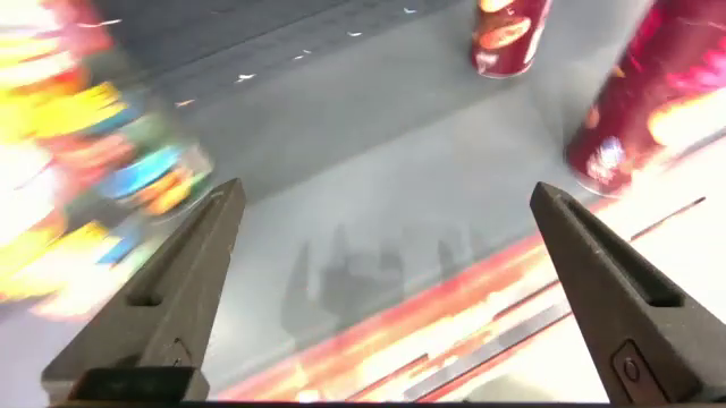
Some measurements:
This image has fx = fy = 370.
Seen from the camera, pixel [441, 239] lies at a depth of 29.7 cm.
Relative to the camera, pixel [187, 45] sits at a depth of 35.9 cm.
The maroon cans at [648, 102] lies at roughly 23.4 cm from the camera.
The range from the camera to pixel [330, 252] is 30.4 cm.
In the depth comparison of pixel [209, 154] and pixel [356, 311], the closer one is pixel [356, 311].
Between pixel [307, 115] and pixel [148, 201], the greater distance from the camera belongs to pixel [307, 115].
